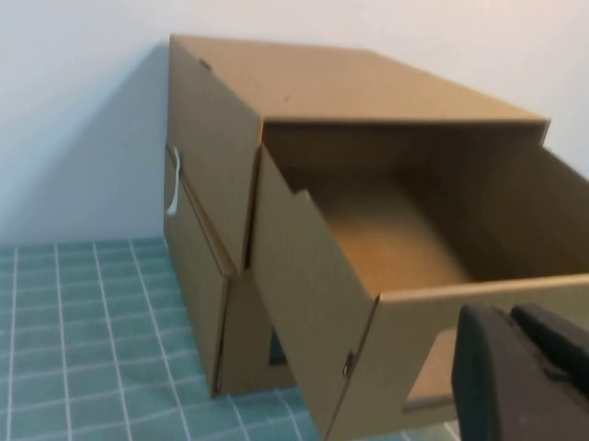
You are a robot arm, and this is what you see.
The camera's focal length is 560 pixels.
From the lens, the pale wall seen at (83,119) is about 65.5 cm away.
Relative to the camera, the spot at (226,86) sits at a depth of 44.0 cm.
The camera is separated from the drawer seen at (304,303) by 34.8 cm.
